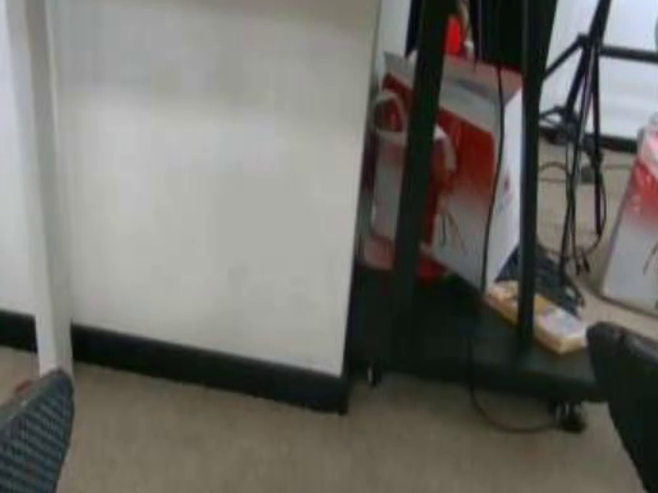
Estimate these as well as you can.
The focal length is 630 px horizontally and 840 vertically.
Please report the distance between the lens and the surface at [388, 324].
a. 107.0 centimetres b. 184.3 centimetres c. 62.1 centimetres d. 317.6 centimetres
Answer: a
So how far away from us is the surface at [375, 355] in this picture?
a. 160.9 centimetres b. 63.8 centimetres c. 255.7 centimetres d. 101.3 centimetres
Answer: d
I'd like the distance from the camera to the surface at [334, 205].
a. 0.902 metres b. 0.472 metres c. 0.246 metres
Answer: a
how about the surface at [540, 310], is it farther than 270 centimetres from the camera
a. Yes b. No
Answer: b
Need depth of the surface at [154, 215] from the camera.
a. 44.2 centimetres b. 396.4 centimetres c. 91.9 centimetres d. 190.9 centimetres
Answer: c
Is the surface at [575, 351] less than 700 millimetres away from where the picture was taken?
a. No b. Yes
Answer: a
